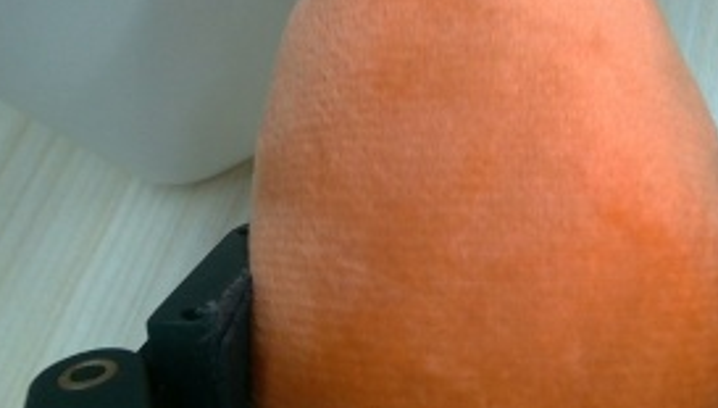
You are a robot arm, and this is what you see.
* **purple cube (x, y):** can't see any purple cube
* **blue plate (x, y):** blue plate not visible
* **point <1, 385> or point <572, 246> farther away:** point <1, 385>
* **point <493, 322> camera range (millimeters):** 62
